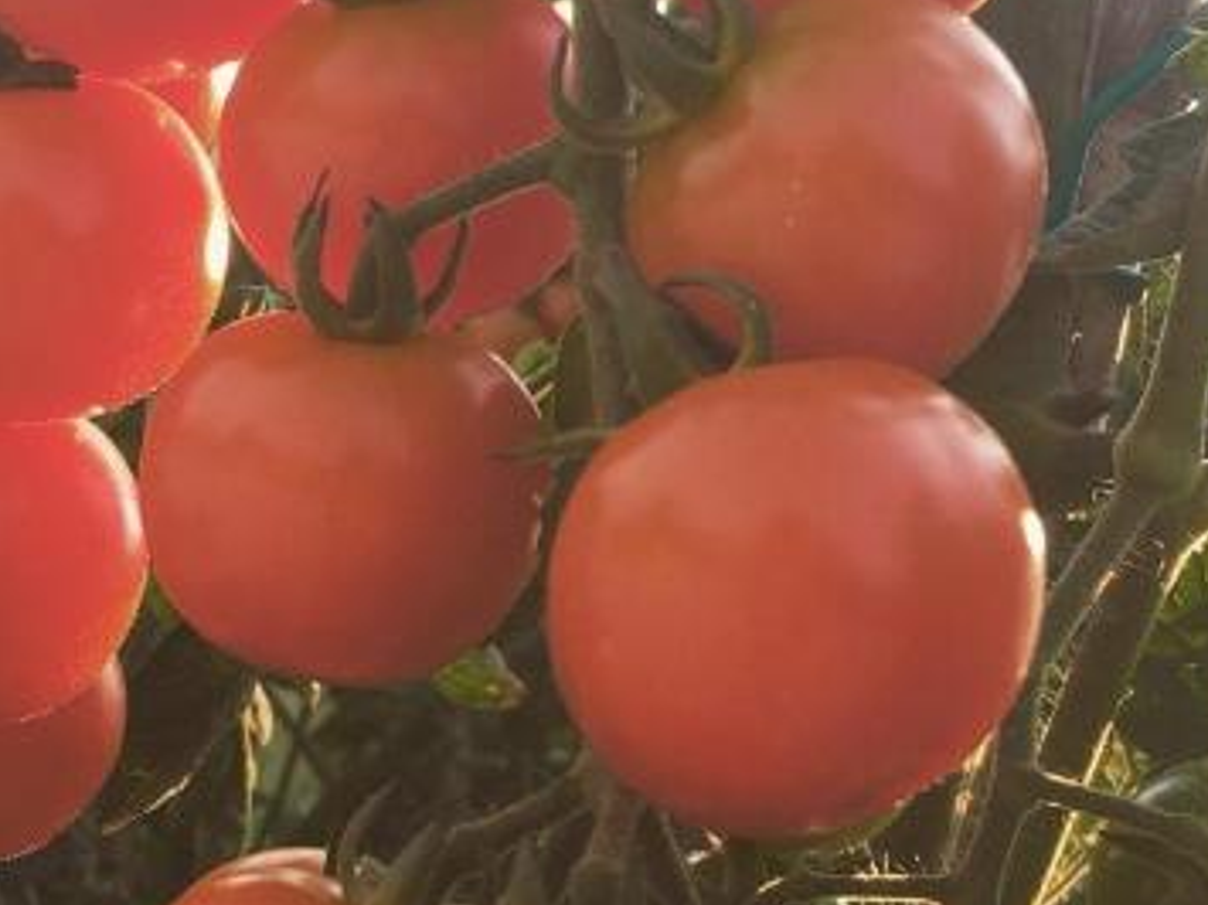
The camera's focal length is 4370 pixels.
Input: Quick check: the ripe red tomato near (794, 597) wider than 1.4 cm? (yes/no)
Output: yes
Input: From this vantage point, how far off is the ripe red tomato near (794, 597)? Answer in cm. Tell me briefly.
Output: The z-distance from the camera to the ripe red tomato near (794, 597) is 29.7 cm.
